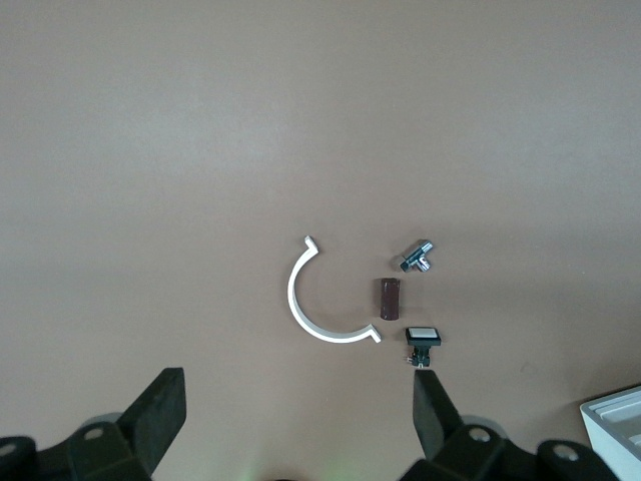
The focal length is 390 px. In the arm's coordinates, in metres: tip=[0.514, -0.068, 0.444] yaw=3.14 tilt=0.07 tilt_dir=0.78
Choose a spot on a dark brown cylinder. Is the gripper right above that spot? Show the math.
Dark brown cylinder: pixel (391, 286)
Where the gripper would land: (330, 245)
Offset right in the image ≈ 0.091 m
Offset up in the image ≈ -0.060 m
Image right, in the arm's axes = (cos(yaw), sin(yaw)) = (cos(3.14), sin(3.14)) = (-1.000, 0.002)
Image up, in the arm's axes = (-sin(yaw), cos(yaw)) = (-0.002, -1.000)
Move = offset right × image right + offset up × image up = 0.091 × (-1.000, 0.002) + (-0.060) × (-0.002, -1.000) = (-0.091, 0.060) m
Target = tip + move = (0.514, -0.068) + (-0.091, 0.060) = (0.423, -0.008) m
Distance to move = √((-0.091)² + 0.060²) = 0.109 m
Lined up (within 0.02 m)? 0.109 ≥ 0.02, so no
